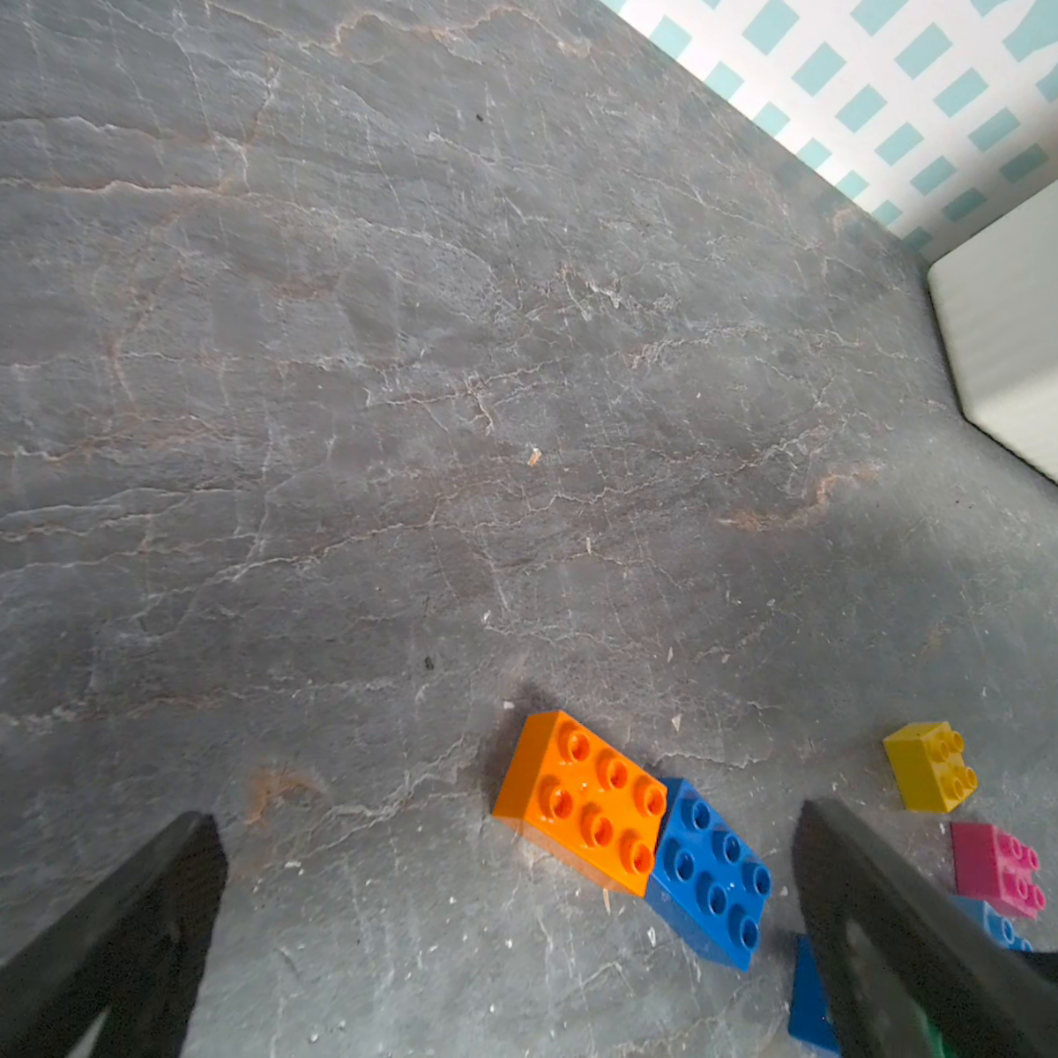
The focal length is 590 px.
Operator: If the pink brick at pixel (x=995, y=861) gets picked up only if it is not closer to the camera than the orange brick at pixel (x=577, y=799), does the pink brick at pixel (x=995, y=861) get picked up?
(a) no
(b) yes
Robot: (b) yes
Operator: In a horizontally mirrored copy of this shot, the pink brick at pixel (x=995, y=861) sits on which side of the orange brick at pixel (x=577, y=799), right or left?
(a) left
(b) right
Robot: (a) left
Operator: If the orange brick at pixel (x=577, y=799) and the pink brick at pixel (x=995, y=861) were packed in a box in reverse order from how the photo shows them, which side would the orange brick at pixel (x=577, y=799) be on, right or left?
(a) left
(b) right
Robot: (b) right
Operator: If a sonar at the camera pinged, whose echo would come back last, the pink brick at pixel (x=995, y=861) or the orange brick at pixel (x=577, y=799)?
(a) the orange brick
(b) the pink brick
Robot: (b) the pink brick
